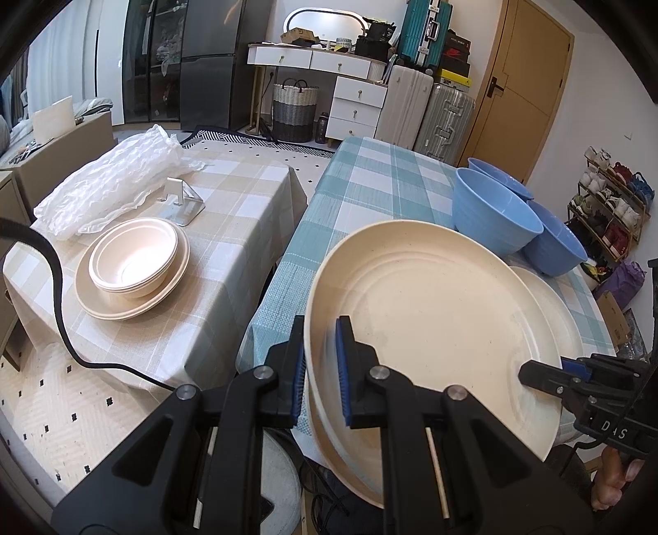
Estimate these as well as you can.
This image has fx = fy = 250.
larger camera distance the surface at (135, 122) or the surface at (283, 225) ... The surface at (135, 122)
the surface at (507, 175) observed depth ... 566 mm
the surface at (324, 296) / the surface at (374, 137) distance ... 2271 mm
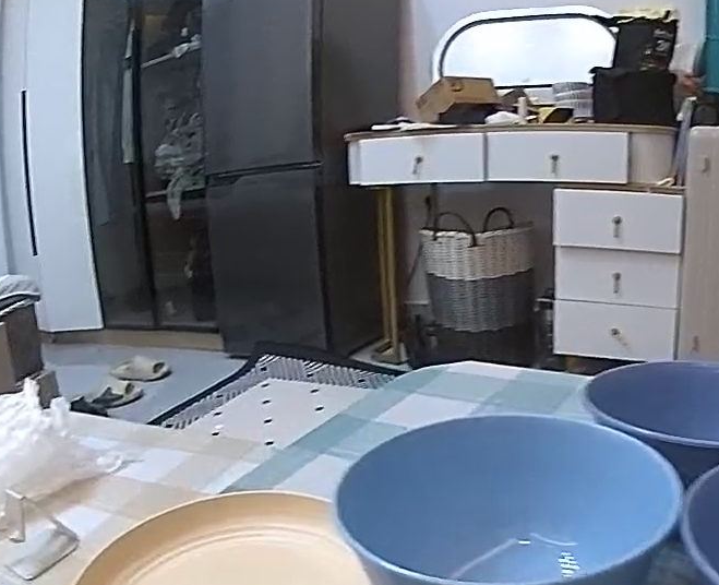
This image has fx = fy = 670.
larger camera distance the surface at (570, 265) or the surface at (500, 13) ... The surface at (500, 13)
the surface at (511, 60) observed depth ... 2479 mm
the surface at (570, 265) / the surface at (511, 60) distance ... 935 mm
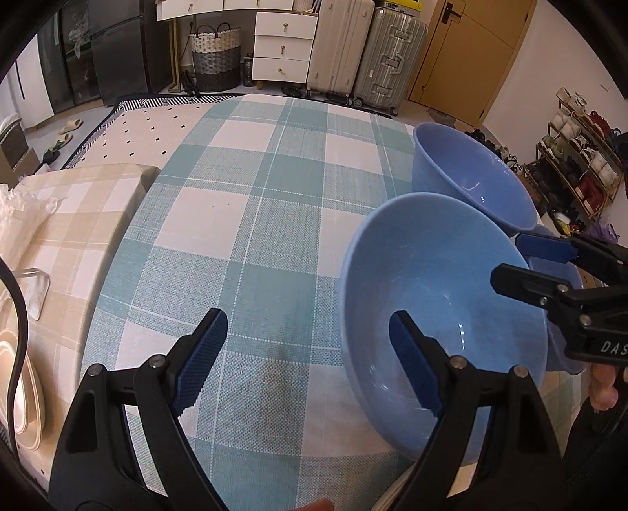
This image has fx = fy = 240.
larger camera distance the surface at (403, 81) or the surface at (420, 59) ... The surface at (420, 59)
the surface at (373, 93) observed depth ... 1597 mm
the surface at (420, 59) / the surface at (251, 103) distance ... 2407 mm
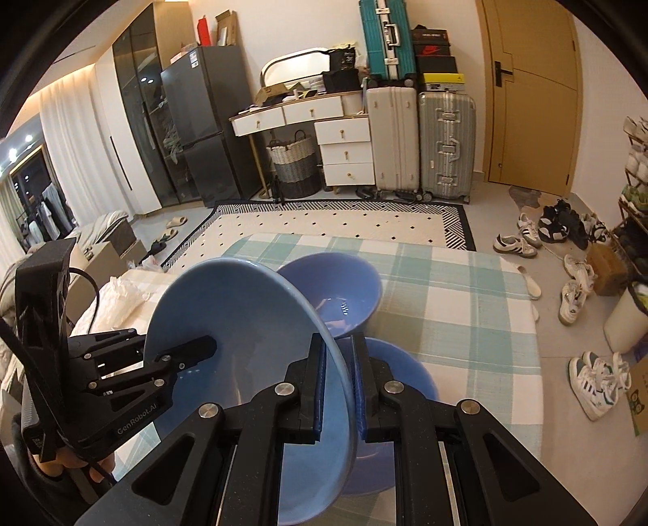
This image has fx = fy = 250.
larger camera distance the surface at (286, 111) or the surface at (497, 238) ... The surface at (286, 111)
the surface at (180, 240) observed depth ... 1924 mm
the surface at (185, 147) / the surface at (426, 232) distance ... 2364 mm
